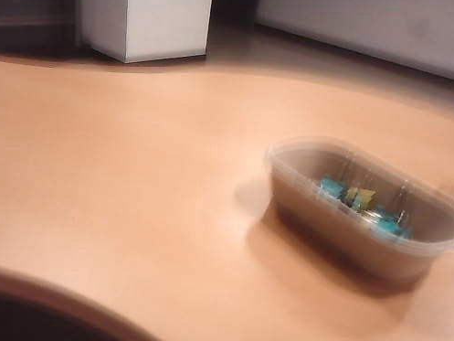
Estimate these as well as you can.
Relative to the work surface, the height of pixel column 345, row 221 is 4.4 centimeters.
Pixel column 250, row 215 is 0.0 centimeters above the work surface.
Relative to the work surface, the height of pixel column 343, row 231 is 3.3 centimeters.
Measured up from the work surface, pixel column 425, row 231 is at 2.2 centimeters.
